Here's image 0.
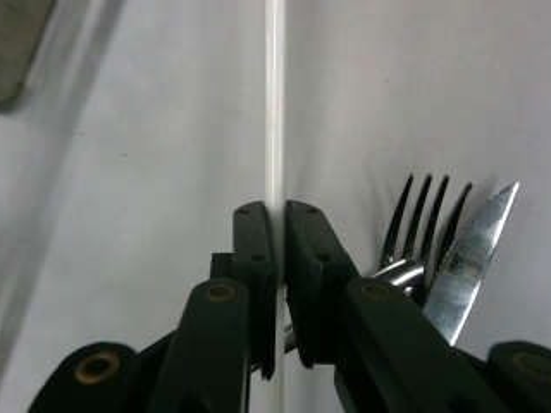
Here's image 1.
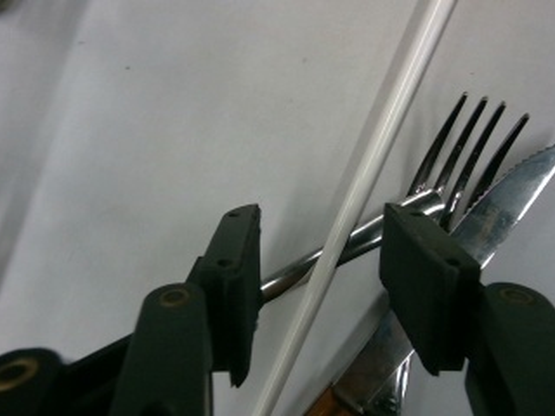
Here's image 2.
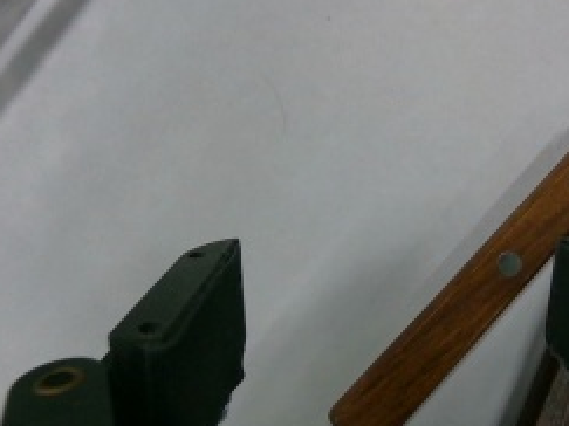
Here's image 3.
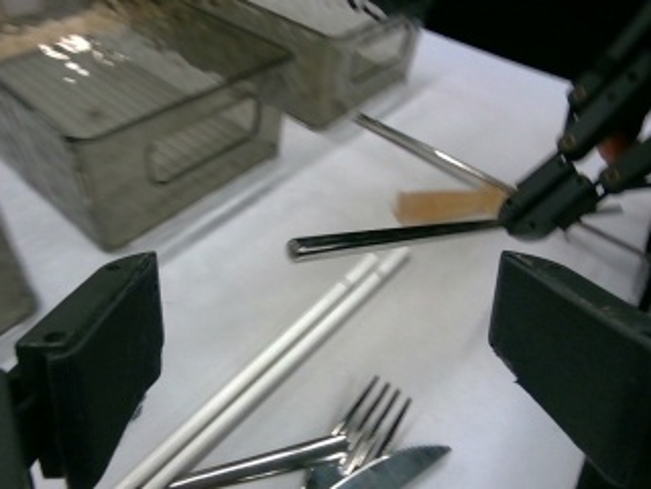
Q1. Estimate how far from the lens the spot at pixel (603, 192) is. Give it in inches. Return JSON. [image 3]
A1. {"estimate_in": 8.0}

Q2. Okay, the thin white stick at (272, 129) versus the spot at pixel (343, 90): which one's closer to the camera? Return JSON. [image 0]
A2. {"estimate": "thin white stick at (272, 129)"}

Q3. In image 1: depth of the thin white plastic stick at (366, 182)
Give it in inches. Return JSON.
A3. {"estimate_in": 4.9}

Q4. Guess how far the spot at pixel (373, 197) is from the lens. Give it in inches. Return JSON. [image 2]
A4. {"estimate_in": 5.4}

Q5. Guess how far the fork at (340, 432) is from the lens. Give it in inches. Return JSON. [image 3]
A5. {"estimate_in": 7.7}

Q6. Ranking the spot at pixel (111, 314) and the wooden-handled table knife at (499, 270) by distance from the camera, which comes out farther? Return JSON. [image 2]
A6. {"estimate": "spot at pixel (111, 314)"}

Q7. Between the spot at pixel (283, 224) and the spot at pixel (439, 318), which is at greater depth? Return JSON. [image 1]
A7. {"estimate": "spot at pixel (283, 224)"}

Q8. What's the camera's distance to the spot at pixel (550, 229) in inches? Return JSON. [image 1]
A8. {"estimate_in": 4.7}

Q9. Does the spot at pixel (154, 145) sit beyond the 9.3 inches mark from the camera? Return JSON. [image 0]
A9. {"estimate": false}

